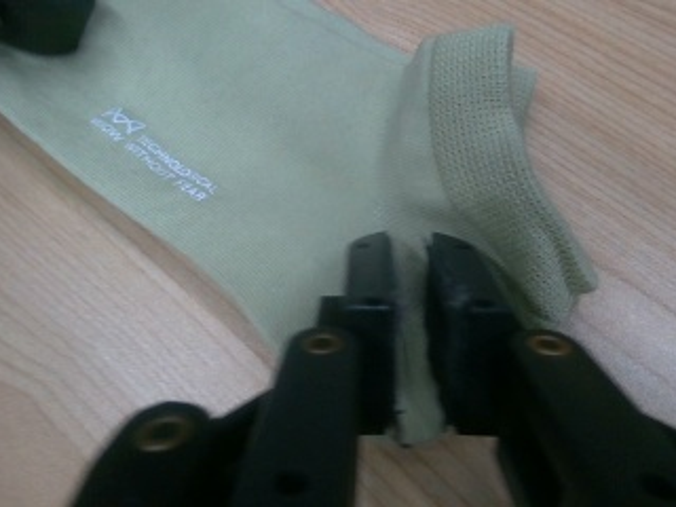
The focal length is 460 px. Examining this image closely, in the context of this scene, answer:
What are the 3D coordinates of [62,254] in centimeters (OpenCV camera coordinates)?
(-7.6, 0.0, 12.9)

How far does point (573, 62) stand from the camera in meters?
0.127

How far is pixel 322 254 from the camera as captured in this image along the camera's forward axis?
4.01 inches

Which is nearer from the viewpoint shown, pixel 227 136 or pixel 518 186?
pixel 518 186

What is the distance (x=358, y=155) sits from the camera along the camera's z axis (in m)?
0.108

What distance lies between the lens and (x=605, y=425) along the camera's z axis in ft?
0.174

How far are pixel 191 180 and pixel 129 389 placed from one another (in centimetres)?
5.4

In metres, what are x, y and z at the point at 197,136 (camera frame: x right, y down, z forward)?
(-0.035, -0.029, 0.117)

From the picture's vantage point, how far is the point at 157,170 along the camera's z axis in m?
0.113

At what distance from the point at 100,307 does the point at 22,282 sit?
0.079ft

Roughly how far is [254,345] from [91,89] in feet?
0.271

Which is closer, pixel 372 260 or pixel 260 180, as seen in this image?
pixel 372 260

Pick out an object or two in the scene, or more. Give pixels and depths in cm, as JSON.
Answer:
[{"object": "ribbed cuff", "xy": [491, 148], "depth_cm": 9.2}]

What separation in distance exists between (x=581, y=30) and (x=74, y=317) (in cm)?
16.3

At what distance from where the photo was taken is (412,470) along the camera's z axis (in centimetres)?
10.2

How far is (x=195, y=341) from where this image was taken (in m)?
0.118

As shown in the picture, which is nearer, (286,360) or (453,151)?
(286,360)

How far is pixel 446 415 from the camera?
0.262ft
